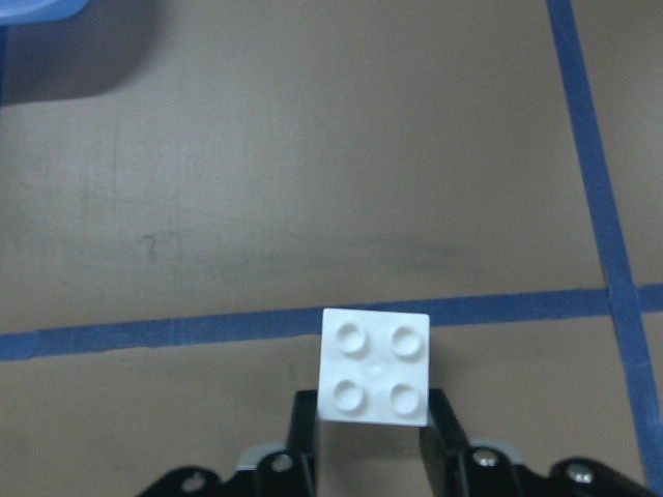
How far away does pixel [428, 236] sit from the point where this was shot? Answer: 0.179 m
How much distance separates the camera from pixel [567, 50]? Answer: 0.193 m
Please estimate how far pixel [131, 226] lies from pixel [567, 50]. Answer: 0.186 m
